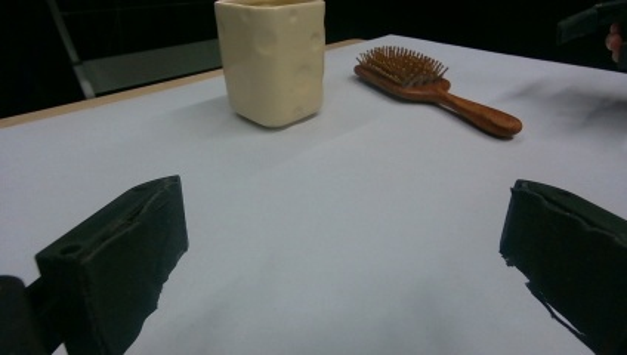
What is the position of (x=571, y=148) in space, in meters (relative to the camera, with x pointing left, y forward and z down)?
(-0.240, 0.296, -0.027)

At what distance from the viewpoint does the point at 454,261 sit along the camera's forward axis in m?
0.186

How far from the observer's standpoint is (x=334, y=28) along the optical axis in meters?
1.507

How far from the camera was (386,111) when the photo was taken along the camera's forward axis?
14.31 inches

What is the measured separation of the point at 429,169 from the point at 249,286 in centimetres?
17.4

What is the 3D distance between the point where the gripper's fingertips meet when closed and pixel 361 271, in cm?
8.2

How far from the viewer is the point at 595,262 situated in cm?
6.4

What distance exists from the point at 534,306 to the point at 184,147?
0.285 metres

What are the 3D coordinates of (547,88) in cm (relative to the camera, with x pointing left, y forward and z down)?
(-31.5, 42.8, -12.1)

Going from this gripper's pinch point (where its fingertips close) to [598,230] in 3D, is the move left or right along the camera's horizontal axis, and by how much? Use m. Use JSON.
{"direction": "right", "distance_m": 0.047}

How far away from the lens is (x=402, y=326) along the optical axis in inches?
6.04

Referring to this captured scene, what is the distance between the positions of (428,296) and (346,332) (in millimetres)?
48

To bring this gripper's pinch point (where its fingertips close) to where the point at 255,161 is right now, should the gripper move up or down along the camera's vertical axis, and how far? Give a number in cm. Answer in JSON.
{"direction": "up", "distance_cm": 2.1}

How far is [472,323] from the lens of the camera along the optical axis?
0.155 m

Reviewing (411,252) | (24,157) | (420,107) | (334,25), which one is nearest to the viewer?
(411,252)

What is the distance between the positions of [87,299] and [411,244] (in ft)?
0.573

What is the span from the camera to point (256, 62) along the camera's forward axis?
0.932 ft

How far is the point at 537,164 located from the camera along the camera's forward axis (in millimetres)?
272

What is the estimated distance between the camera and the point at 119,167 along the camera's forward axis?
26.7 centimetres

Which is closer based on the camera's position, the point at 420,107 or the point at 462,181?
the point at 462,181

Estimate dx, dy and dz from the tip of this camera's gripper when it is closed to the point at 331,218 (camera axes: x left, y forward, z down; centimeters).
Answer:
(-0.3, 10.4, 2.0)

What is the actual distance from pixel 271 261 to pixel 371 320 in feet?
0.212

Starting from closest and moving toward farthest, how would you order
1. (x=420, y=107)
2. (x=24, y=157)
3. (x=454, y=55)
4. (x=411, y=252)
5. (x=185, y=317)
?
(x=185, y=317), (x=411, y=252), (x=24, y=157), (x=420, y=107), (x=454, y=55)

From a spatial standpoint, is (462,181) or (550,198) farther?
(462,181)

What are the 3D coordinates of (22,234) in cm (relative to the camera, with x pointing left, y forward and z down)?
(18.5, 20.3, 3.6)

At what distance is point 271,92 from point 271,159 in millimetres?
66
